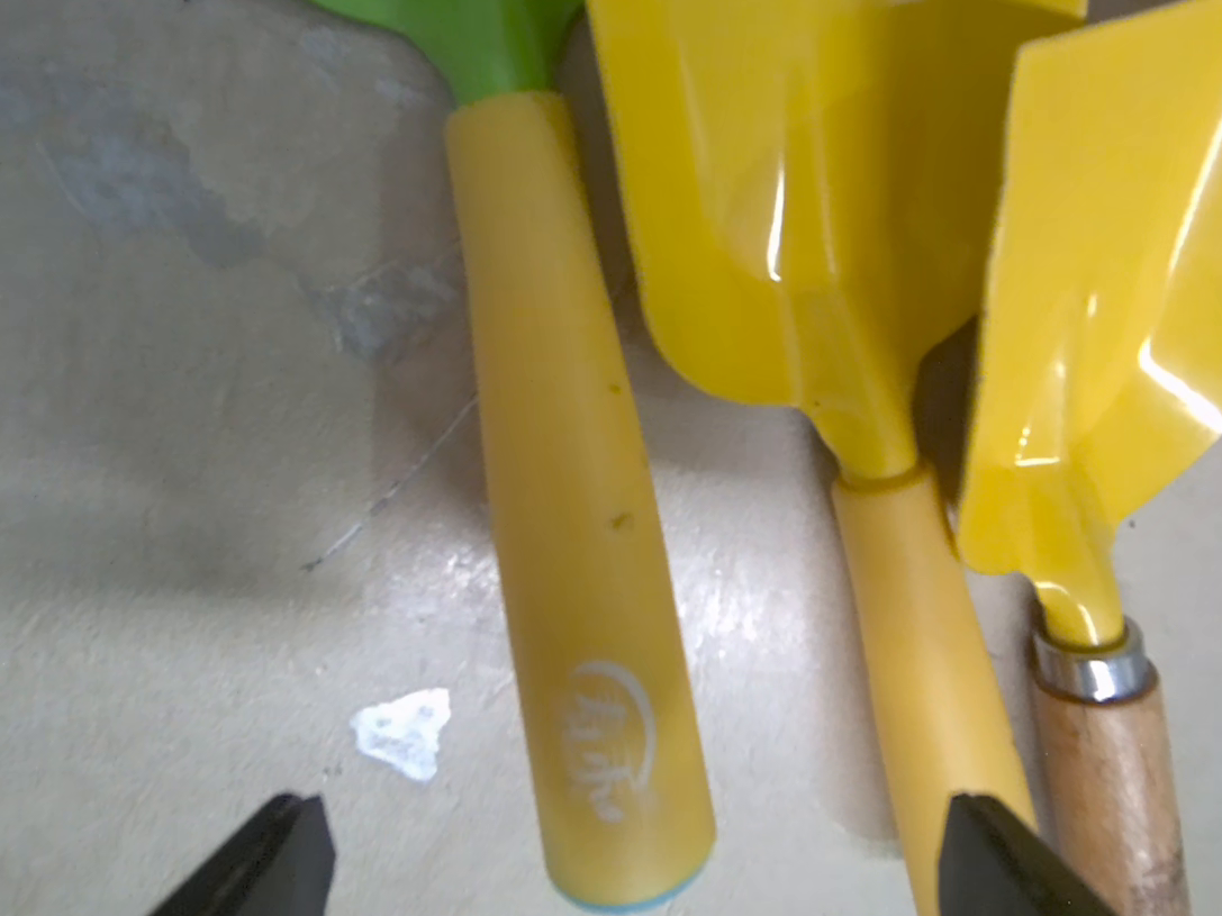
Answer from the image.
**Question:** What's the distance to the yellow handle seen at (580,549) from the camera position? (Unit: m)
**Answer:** 0.095m

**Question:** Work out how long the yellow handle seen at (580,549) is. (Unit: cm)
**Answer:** 9.8cm

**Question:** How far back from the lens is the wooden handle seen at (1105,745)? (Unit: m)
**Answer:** 0.139m

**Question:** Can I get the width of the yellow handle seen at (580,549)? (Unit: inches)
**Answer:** 0.8in

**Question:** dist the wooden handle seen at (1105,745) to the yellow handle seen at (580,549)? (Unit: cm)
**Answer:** 11.1cm

